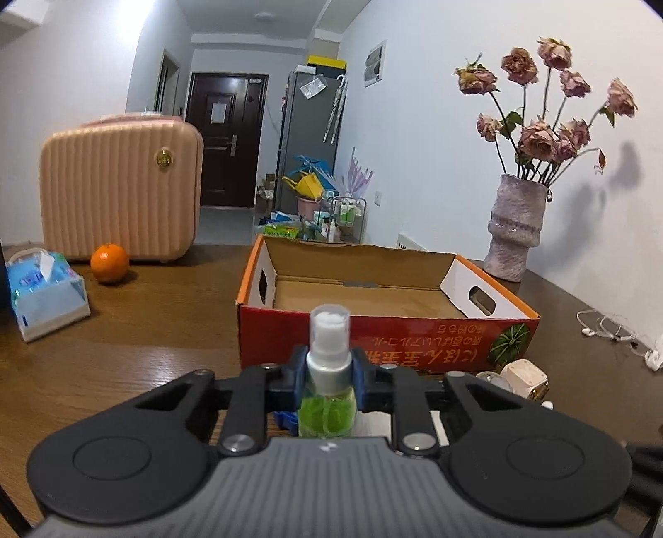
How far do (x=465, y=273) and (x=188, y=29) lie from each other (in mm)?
4563

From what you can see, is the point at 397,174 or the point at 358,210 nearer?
the point at 397,174

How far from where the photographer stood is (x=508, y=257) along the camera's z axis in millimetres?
620

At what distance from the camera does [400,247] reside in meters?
1.610

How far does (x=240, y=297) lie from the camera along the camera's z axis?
25.5cm

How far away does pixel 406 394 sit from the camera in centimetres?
8.4

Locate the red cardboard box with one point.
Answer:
(414, 344)

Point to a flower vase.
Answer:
[516, 232]

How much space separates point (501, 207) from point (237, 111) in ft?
14.468

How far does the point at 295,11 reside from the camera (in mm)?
2570

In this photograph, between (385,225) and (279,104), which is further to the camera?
(279,104)

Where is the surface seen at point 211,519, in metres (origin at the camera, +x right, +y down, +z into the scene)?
(-0.019, 0.039, 0.036)

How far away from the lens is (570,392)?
0.272 meters

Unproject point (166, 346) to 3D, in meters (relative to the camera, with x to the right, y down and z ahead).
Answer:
(-0.167, 0.072, 0.281)

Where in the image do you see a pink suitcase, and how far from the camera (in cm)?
(120, 186), 38.6 cm

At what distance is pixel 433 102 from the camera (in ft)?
4.205

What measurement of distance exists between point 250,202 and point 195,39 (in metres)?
2.732

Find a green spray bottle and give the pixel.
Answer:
(327, 410)

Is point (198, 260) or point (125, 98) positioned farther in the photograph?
point (125, 98)

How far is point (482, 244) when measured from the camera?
102.6 centimetres

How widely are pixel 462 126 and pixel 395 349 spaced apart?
1185 millimetres

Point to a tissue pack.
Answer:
(46, 294)
